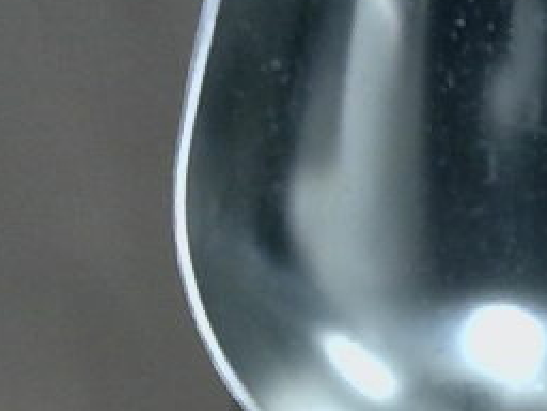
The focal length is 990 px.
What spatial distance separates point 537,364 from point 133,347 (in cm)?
7.8

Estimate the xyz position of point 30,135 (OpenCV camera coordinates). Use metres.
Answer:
(-0.044, -0.013, 0.194)

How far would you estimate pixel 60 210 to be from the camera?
7.64 inches

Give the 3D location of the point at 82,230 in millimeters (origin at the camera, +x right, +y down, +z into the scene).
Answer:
(-35, 5, 194)

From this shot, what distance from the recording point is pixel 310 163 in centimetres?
17.1

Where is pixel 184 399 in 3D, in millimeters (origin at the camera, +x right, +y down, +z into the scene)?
(-17, 37, 192)

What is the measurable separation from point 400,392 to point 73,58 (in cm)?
8.7

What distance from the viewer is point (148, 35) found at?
18.9 centimetres

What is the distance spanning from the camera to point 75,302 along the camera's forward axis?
19.5 cm

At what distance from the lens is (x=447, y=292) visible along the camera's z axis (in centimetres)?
16.5

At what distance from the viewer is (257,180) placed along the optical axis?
0.170 metres

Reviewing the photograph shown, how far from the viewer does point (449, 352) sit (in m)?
0.161

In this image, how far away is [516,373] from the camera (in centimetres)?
15.8

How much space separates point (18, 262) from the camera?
19.6 cm
